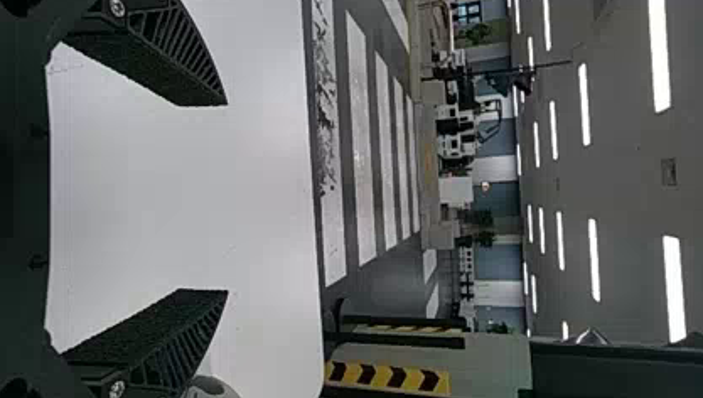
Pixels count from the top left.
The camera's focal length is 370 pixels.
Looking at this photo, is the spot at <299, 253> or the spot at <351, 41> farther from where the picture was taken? spot at <351, 41>
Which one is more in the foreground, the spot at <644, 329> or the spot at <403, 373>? spot at <403, 373>
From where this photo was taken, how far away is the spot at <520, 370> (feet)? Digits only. 7.0
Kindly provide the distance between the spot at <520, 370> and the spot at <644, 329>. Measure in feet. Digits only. 9.4
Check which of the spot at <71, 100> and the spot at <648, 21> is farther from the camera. spot at <648, 21>
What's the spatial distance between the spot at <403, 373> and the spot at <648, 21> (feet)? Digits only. 13.5
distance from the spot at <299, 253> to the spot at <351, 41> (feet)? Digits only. 10.2
